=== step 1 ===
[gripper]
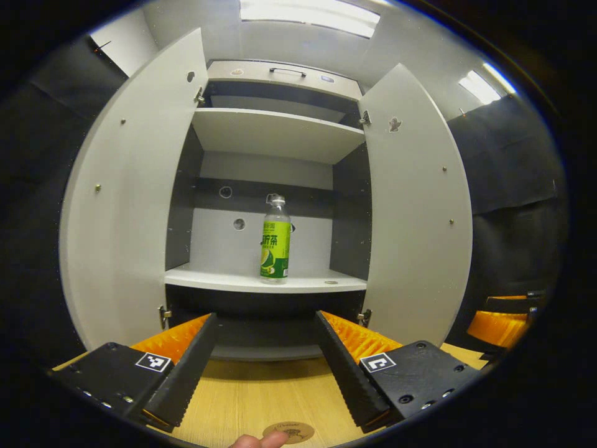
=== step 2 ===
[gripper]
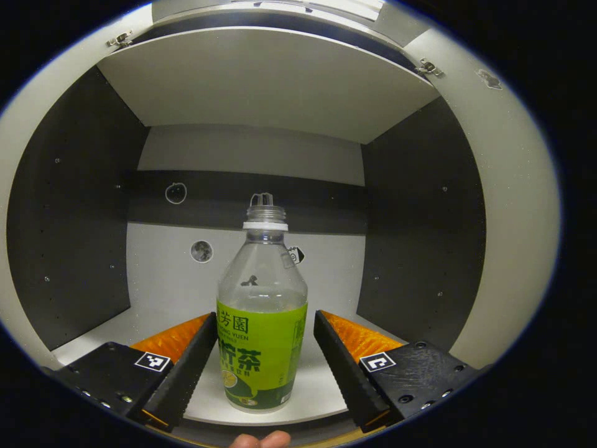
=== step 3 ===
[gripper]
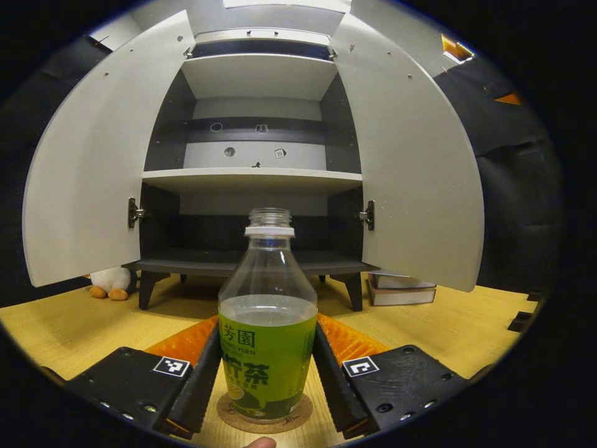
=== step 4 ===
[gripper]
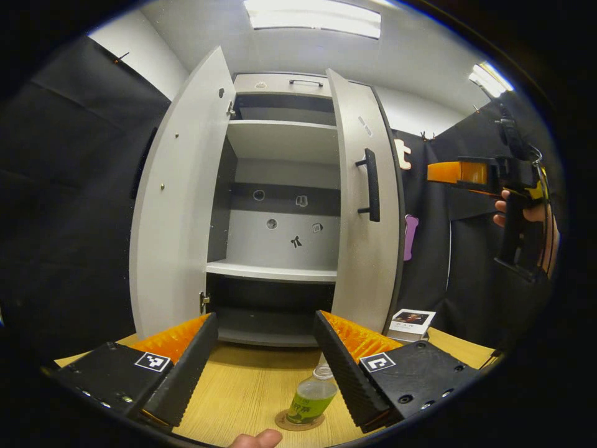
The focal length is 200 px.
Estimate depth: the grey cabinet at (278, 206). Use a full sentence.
The grey cabinet at (278, 206) has a depth from the camera of 691 millimeters.
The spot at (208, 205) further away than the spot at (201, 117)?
Yes.
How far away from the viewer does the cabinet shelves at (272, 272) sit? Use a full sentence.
The cabinet shelves at (272, 272) are at a depth of 417 millimeters.
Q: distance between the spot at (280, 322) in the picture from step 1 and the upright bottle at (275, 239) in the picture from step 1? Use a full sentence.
In the real scene, the spot at (280, 322) in the picture from step 1 and the upright bottle at (275, 239) in the picture from step 1 are separated by 352 millimeters, point to point.
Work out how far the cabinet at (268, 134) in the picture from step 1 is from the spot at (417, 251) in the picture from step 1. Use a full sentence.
A straight line from the cabinet at (268, 134) in the picture from step 1 to the spot at (417, 251) in the picture from step 1 would be 487 millimeters long.
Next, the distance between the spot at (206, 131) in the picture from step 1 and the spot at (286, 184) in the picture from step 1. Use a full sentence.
From the spot at (206, 131) in the picture from step 1 to the spot at (286, 184) in the picture from step 1 it is 322 millimeters.
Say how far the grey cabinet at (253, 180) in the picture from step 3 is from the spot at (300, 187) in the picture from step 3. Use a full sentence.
The estimated distance from the spot at (300, 187) in the picture from step 3 to the grey cabinet at (253, 180) in the picture from step 3 is 123 millimeters.
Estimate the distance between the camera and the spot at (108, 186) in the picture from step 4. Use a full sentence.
The spot at (108, 186) in the picture from step 4 appears at a camera distance of 535 millimeters.
